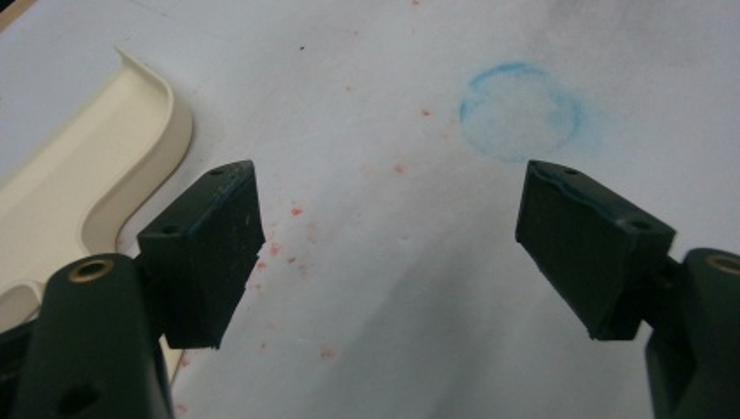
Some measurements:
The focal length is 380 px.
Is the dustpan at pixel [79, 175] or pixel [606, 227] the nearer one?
pixel [606, 227]

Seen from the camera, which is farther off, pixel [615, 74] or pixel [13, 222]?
pixel [13, 222]

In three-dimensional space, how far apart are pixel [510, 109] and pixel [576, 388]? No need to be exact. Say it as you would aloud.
ten centimetres

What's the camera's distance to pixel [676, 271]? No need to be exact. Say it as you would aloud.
seven centimetres

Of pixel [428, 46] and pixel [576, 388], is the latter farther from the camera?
no

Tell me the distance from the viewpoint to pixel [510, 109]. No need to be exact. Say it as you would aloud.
fifteen centimetres

